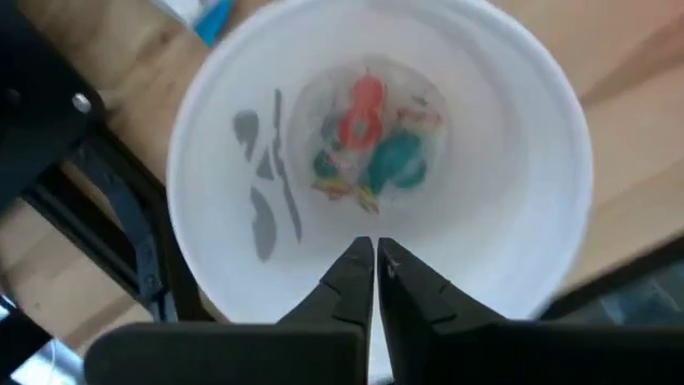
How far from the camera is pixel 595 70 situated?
20.9cm

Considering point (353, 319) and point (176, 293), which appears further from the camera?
point (176, 293)

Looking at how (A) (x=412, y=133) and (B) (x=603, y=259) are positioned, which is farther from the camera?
(B) (x=603, y=259)

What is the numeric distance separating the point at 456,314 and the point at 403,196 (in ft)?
0.561

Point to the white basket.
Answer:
[515, 138]

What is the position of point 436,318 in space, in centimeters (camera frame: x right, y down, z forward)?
(1.7, 2.2, 6.0)

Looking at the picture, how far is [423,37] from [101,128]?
21.4 centimetres

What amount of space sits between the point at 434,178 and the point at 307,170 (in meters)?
0.082

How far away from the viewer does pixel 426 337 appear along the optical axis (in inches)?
2.39

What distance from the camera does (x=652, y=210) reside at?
0.238 meters

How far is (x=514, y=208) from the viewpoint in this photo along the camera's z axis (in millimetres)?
163

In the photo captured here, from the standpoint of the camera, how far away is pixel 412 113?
0.213 meters

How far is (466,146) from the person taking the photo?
8.15 inches

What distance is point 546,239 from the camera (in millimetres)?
139

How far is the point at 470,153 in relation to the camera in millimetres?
206

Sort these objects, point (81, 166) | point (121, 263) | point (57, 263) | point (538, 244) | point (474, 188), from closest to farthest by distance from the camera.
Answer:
point (538, 244)
point (474, 188)
point (81, 166)
point (121, 263)
point (57, 263)

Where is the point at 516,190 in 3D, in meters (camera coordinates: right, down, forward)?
(0.082, -0.001, 0.162)

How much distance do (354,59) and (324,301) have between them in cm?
16.8
